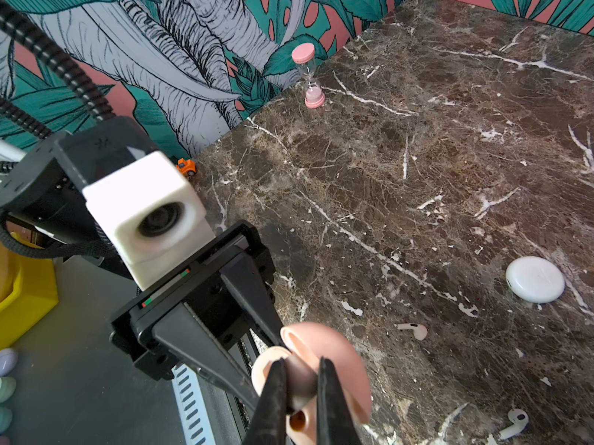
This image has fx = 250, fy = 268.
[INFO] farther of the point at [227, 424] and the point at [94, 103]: the point at [227, 424]
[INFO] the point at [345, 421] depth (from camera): 6.1 centimetres
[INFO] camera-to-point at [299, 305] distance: 35.6 centimetres
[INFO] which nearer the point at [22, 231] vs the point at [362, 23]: the point at [22, 231]
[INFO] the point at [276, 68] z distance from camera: 61.1 centimetres
